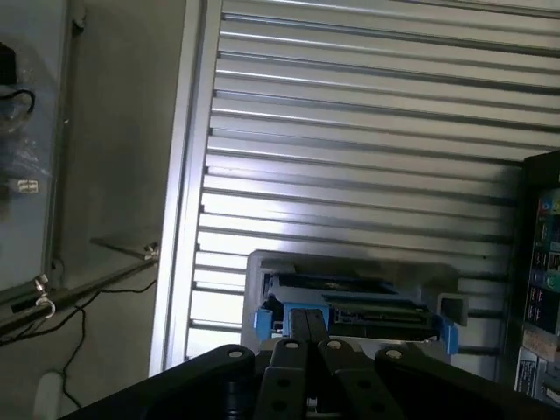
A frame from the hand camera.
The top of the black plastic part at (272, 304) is 0.158 m above the table.
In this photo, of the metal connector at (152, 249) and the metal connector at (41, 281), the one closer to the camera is the metal connector at (41, 281).
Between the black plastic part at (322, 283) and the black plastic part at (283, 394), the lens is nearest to the black plastic part at (283, 394).
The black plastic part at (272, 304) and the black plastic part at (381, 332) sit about 0.066 m from each other.
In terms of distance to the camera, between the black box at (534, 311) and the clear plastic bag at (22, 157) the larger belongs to the clear plastic bag.
